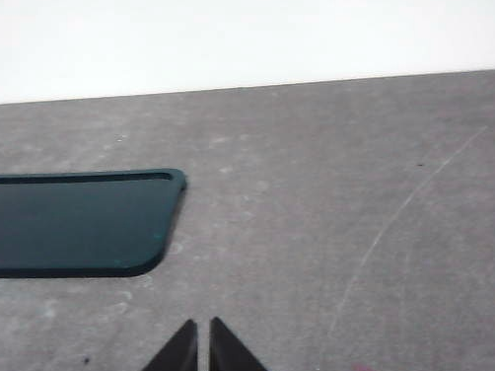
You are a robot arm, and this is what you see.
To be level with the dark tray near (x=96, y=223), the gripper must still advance 26.2 cm.
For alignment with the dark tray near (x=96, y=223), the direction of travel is left.
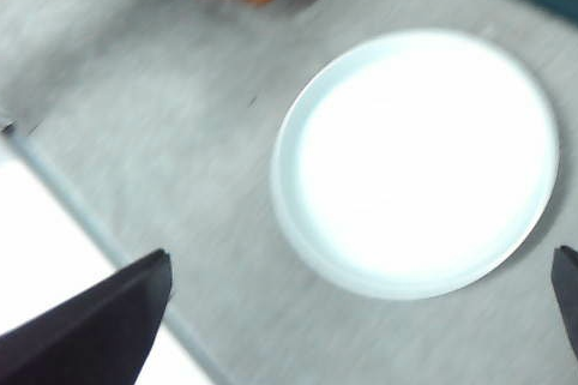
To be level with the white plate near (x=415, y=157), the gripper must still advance 22.9 cm.
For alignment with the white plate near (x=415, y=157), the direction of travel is right.
